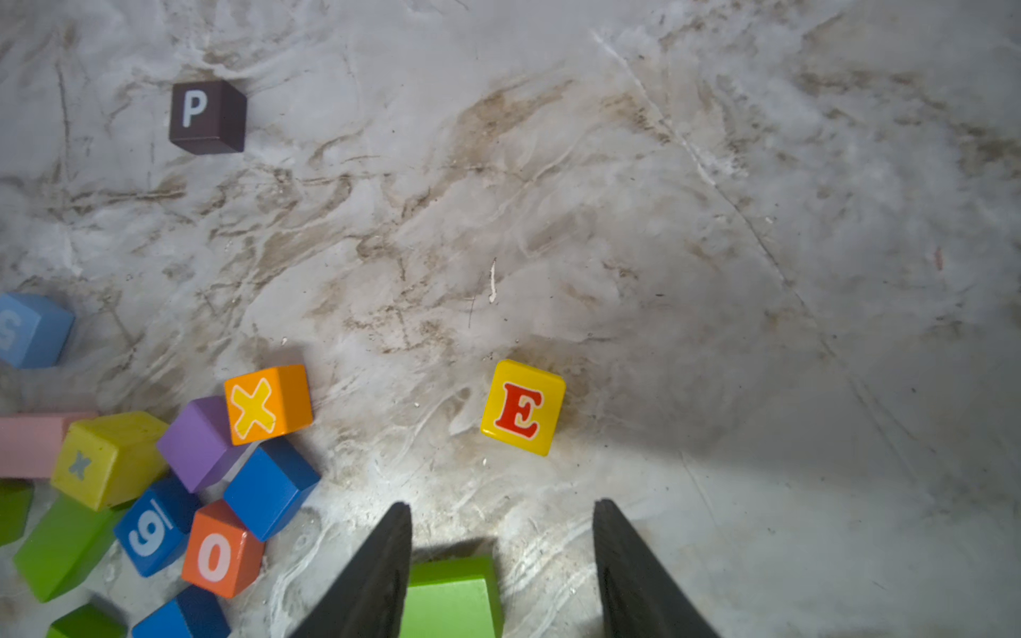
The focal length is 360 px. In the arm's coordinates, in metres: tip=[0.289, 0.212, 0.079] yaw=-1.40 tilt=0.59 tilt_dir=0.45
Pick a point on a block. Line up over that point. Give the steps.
Block: at (526, 391)
Spot straight below the gripper: (532, 454)
Gap right in the picture ≈ 0.001 m
Gap up in the picture ≈ 0.028 m
Picture right, in the arm's axes = (cos(yaw), sin(yaw)) = (cos(-1.40), sin(-1.40)) = (0.170, -0.985)
Picture up, in the arm's axes = (-sin(yaw), cos(yaw)) = (0.985, 0.170)
Move = gap right × picture right + gap up × picture up = 0.001 × (0.170, -0.985) + 0.028 × (0.985, 0.170) = (0.028, 0.004) m
Goal = tip + move = (0.289, 0.212) + (0.028, 0.004) = (0.317, 0.216) m
Distance to move = √(0.028² + 0.004²) = 0.028 m
Already lined up (within 0.02 m)? 0.028 ≥ 0.02, so no
